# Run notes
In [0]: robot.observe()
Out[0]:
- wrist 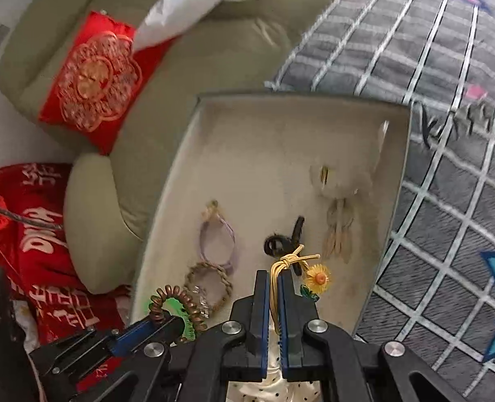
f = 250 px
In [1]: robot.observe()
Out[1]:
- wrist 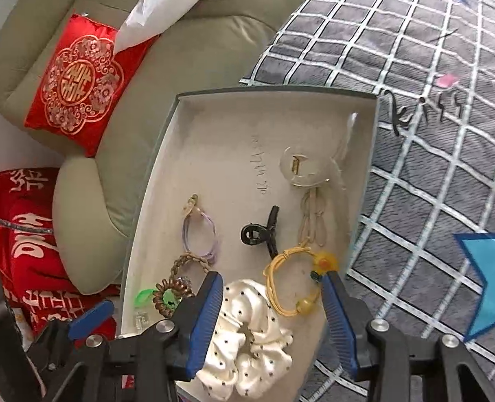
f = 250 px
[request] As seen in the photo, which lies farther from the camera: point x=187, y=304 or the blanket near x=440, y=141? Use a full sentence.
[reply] Looking at point x=187, y=304 and the blanket near x=440, y=141, the one further back is the blanket near x=440, y=141.
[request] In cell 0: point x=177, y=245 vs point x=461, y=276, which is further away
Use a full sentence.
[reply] Comparing point x=461, y=276 and point x=177, y=245, the more distant object is point x=177, y=245.
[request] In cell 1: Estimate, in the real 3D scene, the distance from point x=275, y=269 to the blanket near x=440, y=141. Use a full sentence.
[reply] The distance separating point x=275, y=269 and the blanket near x=440, y=141 is roughly 6.6 in.
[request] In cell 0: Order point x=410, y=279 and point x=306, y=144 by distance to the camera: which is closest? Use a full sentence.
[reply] Depth-wise, of point x=410, y=279 and point x=306, y=144, the nearer is point x=410, y=279.
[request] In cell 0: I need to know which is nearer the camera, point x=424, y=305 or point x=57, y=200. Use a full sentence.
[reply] Of the two, point x=424, y=305 and point x=57, y=200, the one nearest the camera is point x=424, y=305.
